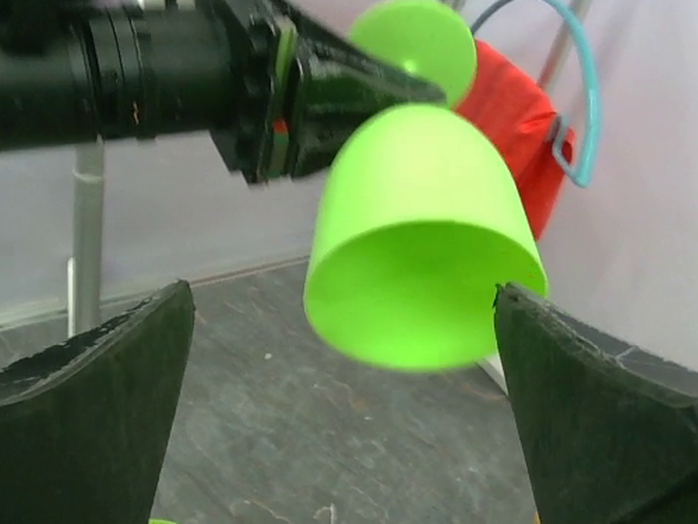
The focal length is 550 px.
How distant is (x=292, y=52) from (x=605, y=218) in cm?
58.0

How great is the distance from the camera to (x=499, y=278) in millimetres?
169

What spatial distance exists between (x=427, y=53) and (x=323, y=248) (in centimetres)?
14.8

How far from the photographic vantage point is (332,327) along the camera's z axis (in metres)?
0.185

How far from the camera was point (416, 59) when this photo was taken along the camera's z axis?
0.895 feet

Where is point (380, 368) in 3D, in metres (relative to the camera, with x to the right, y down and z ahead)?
(0.042, 0.140, 0.731)

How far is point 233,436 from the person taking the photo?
58.8 cm

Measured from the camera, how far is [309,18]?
0.250 metres

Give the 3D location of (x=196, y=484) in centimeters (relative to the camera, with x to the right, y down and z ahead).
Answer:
(-14.8, 21.4, 53.5)

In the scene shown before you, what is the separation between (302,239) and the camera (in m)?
0.954

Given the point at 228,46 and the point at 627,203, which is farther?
the point at 627,203

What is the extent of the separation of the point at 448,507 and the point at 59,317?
49.7cm

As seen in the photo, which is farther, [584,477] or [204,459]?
[204,459]

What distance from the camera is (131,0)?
0.702 feet

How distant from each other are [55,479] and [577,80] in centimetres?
72.7

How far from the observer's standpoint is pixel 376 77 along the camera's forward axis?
0.241 metres

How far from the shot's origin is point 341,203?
0.184 metres

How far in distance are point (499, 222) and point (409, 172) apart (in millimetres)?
34

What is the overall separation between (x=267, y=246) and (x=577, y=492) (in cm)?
83.0

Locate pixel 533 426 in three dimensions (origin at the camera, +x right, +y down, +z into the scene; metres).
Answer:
(0.040, 0.036, 0.119)

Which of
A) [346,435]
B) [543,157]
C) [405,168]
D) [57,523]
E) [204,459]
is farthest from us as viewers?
[346,435]

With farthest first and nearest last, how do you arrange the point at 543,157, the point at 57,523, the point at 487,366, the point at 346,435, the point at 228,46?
the point at 487,366, the point at 346,435, the point at 543,157, the point at 228,46, the point at 57,523

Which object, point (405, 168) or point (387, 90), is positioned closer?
point (405, 168)
